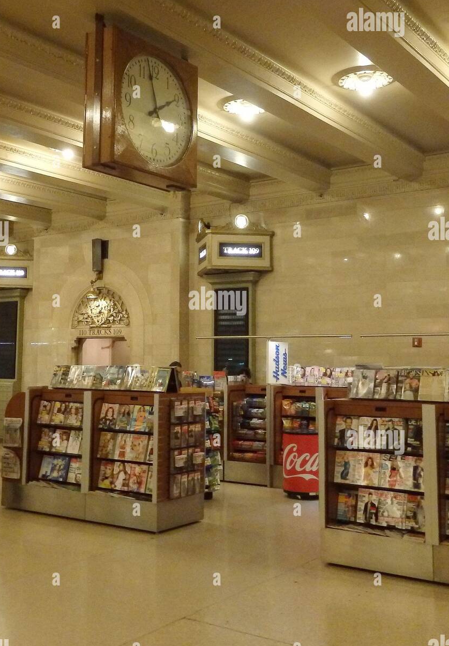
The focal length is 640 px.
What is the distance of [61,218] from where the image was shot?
13873mm

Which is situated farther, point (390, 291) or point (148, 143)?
point (390, 291)

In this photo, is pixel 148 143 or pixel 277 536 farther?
pixel 277 536

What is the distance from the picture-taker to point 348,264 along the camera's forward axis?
10.8 metres

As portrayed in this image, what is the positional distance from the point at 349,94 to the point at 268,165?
7.29 feet

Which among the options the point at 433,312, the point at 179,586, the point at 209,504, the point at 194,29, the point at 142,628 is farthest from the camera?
the point at 433,312

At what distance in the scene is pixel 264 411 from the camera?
31.4 feet

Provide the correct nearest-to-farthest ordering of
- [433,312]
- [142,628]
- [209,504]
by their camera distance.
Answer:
[142,628]
[209,504]
[433,312]

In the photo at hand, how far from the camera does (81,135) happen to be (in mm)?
8633

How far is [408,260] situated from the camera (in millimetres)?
10193

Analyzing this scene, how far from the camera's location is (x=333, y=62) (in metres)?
6.85

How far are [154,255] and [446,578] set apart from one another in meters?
8.83

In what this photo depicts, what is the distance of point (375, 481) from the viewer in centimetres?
534

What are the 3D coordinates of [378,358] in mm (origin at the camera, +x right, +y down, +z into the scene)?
(2464, 562, 10322)

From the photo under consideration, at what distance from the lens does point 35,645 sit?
3.72 m

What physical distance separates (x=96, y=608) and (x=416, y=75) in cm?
552

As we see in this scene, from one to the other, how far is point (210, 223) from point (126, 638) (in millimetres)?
9260

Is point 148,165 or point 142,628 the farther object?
point 148,165

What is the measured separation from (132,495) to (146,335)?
19.7ft

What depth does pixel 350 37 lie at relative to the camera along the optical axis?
5.57 m

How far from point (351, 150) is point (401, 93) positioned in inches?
50.1

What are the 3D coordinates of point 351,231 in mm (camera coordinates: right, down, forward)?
(2113, -1523, 10766)

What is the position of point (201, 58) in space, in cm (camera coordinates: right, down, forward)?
(-22, -251, 610)
